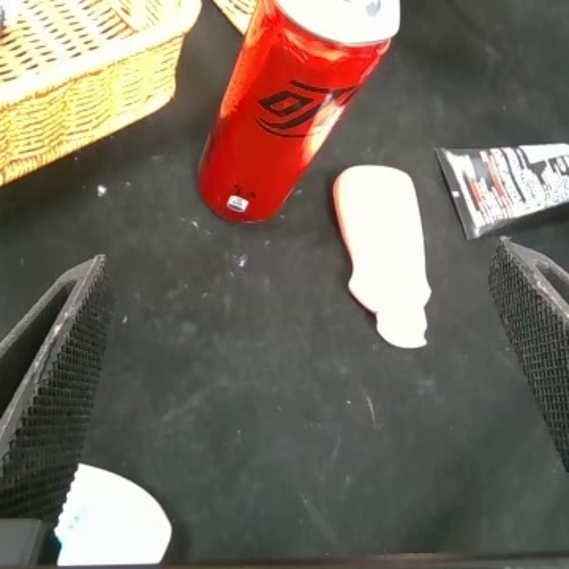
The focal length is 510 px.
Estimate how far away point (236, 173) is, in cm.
26.9
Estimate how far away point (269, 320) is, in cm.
29.1
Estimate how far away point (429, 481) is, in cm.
28.5
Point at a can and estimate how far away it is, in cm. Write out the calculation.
Pixel: (278, 103)
Opposite edges: (229, 79), (337, 119)
Size in the image = √((337 - 229)² + (119 - 79)²) = 115 px
Actual size ≈ 5.3 cm
Distance = focal length · actual size / size in the image = 510 · 5.3 / 115 = 23.5 cm
